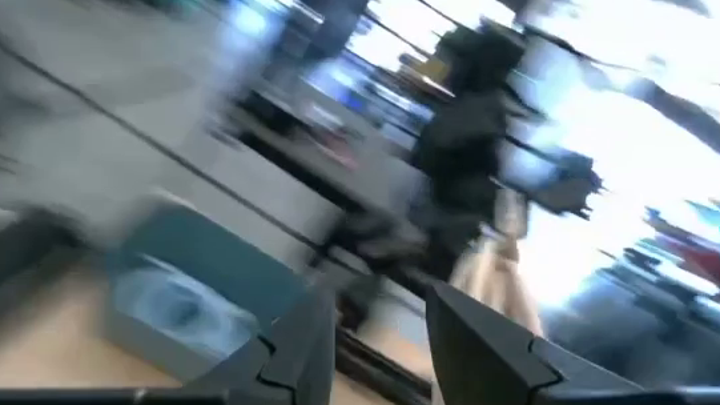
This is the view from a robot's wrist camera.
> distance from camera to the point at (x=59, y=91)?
roughly 227 centimeters
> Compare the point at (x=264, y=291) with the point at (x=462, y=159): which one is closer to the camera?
the point at (x=462, y=159)
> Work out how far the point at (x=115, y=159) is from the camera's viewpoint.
roughly 209 centimeters
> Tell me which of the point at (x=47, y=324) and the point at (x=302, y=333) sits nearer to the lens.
the point at (x=302, y=333)
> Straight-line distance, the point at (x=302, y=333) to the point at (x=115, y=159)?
roughly 237 centimeters
